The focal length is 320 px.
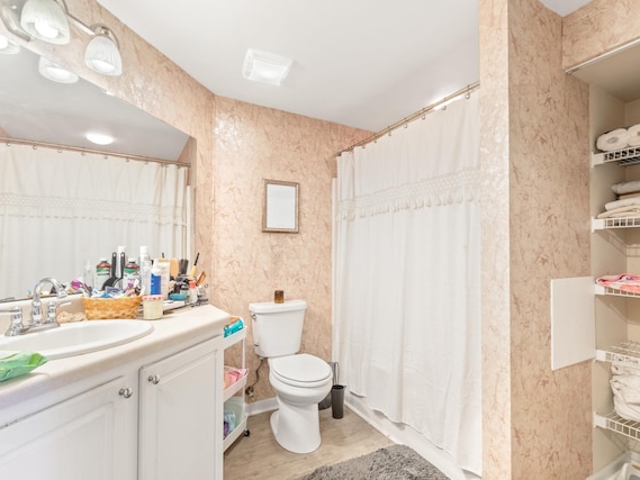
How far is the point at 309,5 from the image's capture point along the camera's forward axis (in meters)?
1.47

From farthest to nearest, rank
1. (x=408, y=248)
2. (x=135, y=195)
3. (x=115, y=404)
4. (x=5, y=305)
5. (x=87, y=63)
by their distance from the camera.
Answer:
1. (x=408, y=248)
2. (x=135, y=195)
3. (x=87, y=63)
4. (x=5, y=305)
5. (x=115, y=404)

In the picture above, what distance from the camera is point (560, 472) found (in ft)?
4.52

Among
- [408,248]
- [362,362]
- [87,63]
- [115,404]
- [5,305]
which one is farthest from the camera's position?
[362,362]

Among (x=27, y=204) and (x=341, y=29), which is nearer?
(x=27, y=204)

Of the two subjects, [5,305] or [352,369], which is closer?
[5,305]

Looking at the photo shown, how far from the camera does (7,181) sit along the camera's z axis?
1.23 m

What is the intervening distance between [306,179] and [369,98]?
2.60 ft

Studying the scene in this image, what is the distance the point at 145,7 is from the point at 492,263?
192cm

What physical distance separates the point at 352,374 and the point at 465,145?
1819 mm

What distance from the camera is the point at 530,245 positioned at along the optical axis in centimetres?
131

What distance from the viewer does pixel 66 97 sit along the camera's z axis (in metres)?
1.43

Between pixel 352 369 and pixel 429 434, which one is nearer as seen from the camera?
pixel 429 434

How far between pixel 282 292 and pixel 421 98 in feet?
5.76

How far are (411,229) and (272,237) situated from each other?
1.09 m

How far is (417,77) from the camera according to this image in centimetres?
200

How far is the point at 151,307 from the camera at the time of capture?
142 centimetres

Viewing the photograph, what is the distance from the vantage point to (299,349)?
2.55 m

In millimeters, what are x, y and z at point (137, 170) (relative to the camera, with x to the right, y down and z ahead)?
(-938, -360, 1723)

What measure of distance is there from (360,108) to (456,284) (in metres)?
1.53

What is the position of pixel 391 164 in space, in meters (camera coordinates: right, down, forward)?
(0.49, -0.51, 2.18)

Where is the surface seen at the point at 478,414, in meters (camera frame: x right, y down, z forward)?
(0.79, 0.86, 1.57)

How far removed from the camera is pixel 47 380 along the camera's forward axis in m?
0.78
